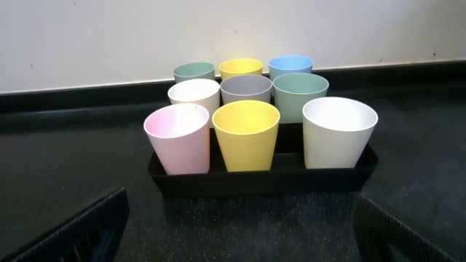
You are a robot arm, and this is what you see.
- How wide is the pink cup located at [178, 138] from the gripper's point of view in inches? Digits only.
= 2.8
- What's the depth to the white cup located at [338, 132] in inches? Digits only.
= 10.2
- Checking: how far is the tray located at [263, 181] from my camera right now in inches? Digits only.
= 11.3
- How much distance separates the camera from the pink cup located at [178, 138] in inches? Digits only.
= 10.3
